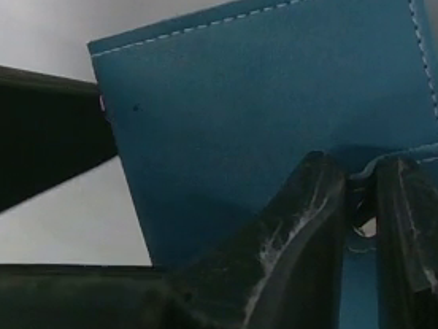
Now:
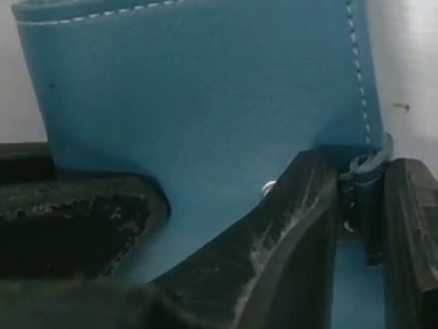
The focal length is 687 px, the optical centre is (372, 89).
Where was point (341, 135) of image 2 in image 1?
[409, 121]
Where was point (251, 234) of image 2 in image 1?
on the gripper
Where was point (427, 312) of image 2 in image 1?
on the gripper
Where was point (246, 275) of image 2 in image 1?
on the gripper
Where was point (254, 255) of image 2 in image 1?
on the gripper
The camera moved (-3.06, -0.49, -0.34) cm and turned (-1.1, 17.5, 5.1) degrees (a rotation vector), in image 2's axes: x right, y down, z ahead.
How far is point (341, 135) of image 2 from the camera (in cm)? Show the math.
Match in image 1: (409, 121)
Lens distortion: small
Corrected for the turn = (409, 121) rotated by (1.1, -17.5, -5.1) degrees = (198, 115)
Parallax in x = 198 - 341 = -143 px
Pixels from centre = 198 - 372 = -174 px
Depth = (focal length * move right - pixels from centre * move ahead) / parallax = (687 * (-3.06) - (-174) * (-0.34)) / (-143) = (-2102.22 - 59.16) / (-143) = -2161.38 / (-143) = 15.1 cm
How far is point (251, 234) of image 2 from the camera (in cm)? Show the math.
Match in image 1: it moves with the camera, so can't triangulate
Depth ~ 9.6 cm
